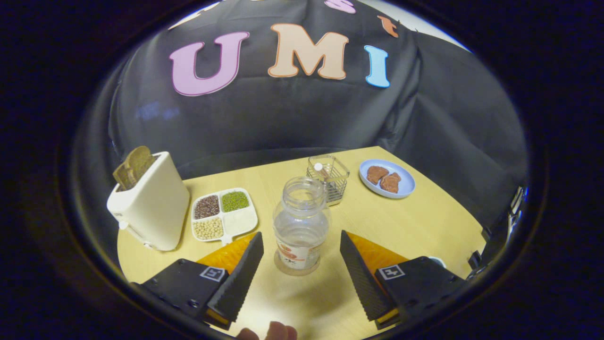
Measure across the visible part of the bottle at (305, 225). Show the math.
True size ≈ 5.9 cm
Opposite edges: (273, 214), (328, 233)
Size in the image = sqrt((328 - 273)^2 + (233 - 214)^2) = 58 px
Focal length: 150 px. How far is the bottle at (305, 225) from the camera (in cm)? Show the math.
Depth = focal length * true size / size in the image = 150 * 5.9 / 58 = 15.3 cm
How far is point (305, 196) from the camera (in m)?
0.140
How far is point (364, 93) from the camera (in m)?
0.612
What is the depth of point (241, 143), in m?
0.547
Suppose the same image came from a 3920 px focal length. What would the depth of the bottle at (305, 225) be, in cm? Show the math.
Depth = focal length * true size / size in the image = 3920 * 5.9 / 58 = 398.8 cm
